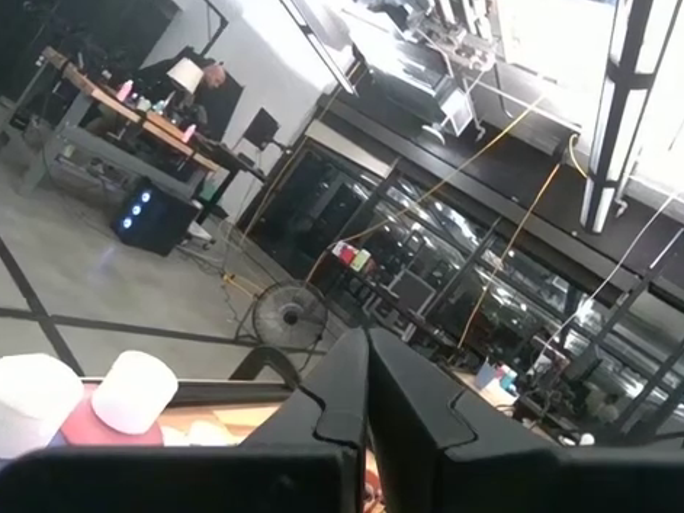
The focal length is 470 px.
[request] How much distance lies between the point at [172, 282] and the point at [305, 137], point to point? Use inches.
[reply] They're about 95.1 in apart.
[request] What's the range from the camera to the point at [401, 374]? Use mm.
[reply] The depth is 81 mm.
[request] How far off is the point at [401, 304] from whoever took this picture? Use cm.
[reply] About 403.6 cm.
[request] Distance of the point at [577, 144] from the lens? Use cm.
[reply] 376.7 cm, roughly.
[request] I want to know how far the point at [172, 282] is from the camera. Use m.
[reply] It's roughly 3.256 m from the lens.
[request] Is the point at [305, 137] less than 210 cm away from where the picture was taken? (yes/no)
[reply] no
